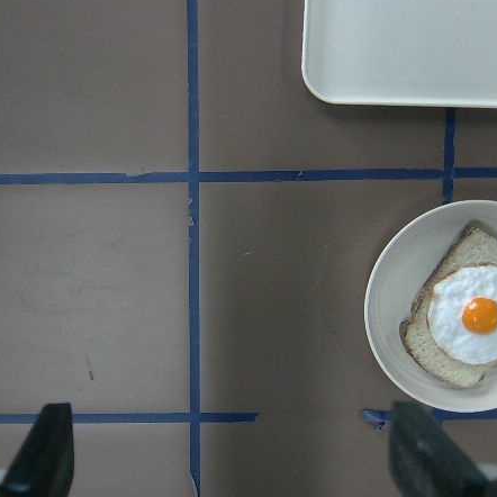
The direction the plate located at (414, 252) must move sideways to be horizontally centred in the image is left.
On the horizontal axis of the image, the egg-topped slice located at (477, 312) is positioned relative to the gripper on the right.
